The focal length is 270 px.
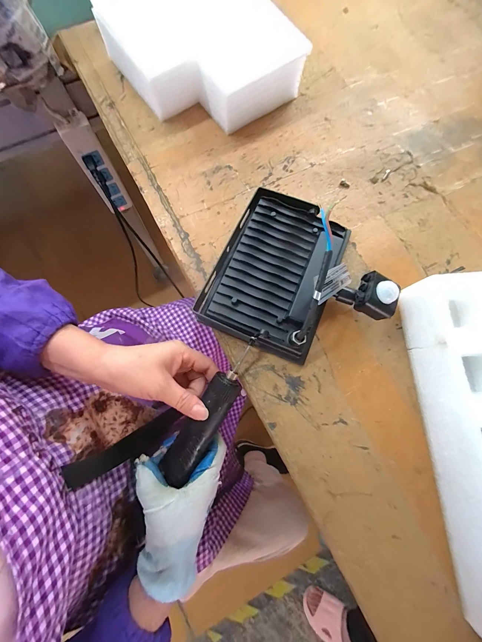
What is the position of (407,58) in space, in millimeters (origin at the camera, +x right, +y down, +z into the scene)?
(265, -419, 426)

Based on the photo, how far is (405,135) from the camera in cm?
38.6

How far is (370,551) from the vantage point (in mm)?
261

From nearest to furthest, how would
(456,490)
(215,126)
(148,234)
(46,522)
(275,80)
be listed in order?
1. (46,522)
2. (456,490)
3. (275,80)
4. (215,126)
5. (148,234)

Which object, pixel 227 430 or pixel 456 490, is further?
pixel 227 430

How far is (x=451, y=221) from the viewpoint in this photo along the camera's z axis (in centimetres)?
35.5

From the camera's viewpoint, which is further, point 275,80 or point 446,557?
point 275,80

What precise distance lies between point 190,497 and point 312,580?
41.03 inches

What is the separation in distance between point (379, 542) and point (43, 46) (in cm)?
74.5

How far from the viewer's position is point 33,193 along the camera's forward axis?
48.63 inches

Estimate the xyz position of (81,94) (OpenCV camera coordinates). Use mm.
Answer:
(-300, -428, 503)

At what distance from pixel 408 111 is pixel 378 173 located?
0.404ft

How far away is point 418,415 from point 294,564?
100.6 centimetres

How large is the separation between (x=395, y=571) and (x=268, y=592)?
0.98 m

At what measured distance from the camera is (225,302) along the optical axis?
29.7 centimetres

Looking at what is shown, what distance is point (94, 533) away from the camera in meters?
0.27

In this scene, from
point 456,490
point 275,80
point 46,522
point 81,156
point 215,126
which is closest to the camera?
point 46,522

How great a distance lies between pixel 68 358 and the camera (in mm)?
258

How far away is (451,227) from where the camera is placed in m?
0.35

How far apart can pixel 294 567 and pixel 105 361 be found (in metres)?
1.12

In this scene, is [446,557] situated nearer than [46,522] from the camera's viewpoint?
No

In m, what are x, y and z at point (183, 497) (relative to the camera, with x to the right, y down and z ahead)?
(-0.058, 0.177, 0.268)

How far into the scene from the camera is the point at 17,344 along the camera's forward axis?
0.25m
